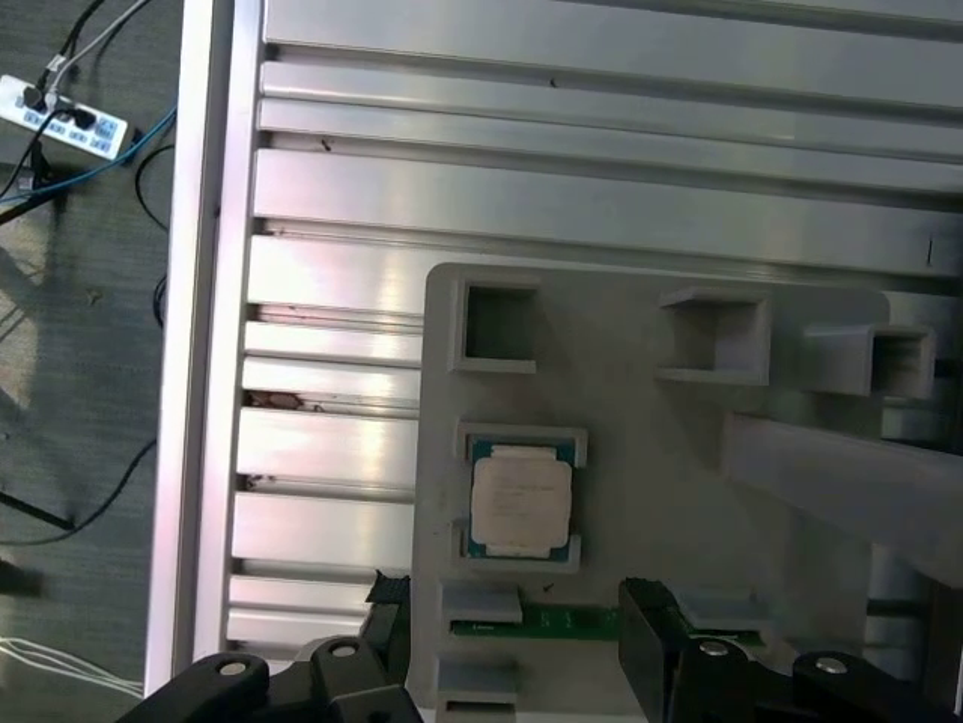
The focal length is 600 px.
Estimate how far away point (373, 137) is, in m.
0.273
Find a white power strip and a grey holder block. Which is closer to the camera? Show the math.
White power strip: at (101, 139), depth ~ 105.7 cm
Grey holder block: at (867, 360), depth ~ 23.7 cm
Compare the depths: 23.7 < 105.7
Closer: grey holder block
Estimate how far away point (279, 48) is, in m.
0.273
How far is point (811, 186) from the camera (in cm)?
28.0
